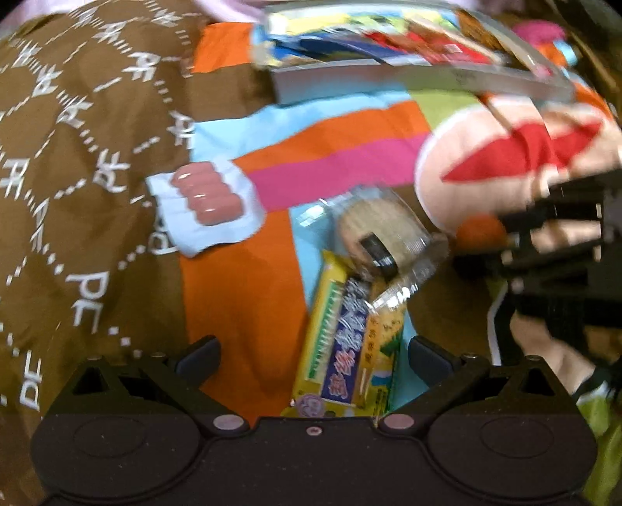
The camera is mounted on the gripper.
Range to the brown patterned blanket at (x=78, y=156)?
I'd say 141 mm.

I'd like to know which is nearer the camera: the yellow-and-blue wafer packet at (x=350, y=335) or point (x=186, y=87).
The yellow-and-blue wafer packet at (x=350, y=335) is nearer.

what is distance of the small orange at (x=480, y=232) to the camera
Looks like 162 mm.

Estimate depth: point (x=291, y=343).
The depth is 153 mm.

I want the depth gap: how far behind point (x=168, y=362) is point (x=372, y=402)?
It's 39 mm deeper.

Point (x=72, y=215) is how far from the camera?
The camera is 126 mm from point (x=72, y=215).

